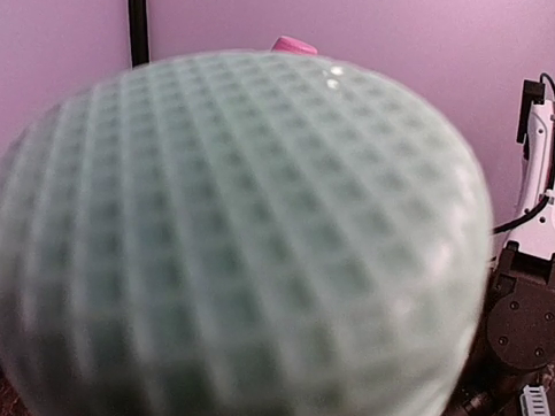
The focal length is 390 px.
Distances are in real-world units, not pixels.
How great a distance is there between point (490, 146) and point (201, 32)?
630mm

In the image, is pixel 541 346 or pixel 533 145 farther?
pixel 533 145

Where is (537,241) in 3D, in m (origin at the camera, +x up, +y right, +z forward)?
(-0.033, 0.240, 0.311)

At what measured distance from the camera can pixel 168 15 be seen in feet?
2.496

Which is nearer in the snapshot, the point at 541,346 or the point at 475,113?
the point at 541,346

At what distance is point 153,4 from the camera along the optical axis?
0.755 meters

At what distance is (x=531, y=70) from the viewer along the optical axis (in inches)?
23.90

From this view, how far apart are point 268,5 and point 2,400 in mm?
838

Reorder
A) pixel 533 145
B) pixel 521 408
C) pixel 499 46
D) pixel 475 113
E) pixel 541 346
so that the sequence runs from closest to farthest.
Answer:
pixel 541 346 < pixel 533 145 < pixel 521 408 < pixel 499 46 < pixel 475 113

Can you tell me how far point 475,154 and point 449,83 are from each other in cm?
14.9

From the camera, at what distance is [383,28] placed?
25.99 inches

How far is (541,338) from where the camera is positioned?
21.5 centimetres

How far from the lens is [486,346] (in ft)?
0.751

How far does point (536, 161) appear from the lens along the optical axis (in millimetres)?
340

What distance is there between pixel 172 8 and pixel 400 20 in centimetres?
47.1

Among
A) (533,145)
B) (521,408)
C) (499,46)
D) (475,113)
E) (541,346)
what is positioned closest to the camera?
(541,346)

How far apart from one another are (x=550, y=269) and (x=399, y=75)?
19.52 inches

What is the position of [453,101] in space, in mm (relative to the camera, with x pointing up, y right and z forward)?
(197, 336, 680)

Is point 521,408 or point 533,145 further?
point 521,408

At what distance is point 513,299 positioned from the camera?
0.239 metres

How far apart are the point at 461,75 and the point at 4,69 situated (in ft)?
2.564

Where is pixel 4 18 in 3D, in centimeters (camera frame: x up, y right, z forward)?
(28.5, -41.0, 44.6)

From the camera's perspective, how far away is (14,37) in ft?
1.561
